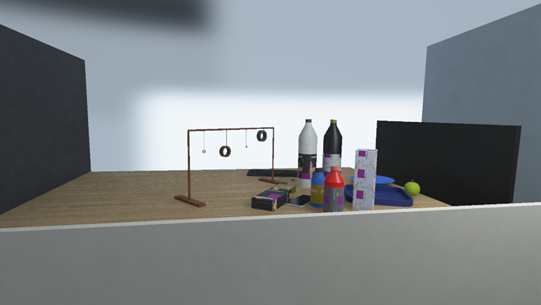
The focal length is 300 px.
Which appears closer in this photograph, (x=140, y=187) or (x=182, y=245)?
(x=182, y=245)

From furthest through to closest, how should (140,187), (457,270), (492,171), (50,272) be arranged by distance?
(140,187), (492,171), (457,270), (50,272)

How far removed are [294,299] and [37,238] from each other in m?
0.52

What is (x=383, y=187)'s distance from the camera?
133.7cm

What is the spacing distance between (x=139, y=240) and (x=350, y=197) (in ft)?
2.62

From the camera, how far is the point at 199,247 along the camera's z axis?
60.9cm

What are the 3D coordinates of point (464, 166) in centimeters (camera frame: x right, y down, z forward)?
(83.0, 5.8, 130.4)

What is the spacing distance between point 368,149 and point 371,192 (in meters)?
0.15

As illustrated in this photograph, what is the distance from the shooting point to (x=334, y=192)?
986 millimetres

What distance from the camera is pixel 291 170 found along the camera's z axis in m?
1.71

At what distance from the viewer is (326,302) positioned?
681 mm

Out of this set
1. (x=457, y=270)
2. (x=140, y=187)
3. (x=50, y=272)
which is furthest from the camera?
(x=140, y=187)

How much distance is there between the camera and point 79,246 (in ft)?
1.85

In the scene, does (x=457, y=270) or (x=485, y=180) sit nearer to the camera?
(x=457, y=270)

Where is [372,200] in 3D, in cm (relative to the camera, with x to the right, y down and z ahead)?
(35.1, 16.4, 104.1)

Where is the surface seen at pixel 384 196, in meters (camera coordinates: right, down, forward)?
(0.467, 0.181, 1.240)

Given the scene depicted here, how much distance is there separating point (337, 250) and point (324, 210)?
0.35 m

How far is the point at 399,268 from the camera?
0.71m

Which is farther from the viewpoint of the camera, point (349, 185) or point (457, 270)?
point (349, 185)

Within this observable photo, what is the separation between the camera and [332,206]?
3.258 ft

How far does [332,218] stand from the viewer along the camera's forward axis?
658 millimetres

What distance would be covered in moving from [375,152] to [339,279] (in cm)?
49.1

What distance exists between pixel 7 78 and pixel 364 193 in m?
1.25
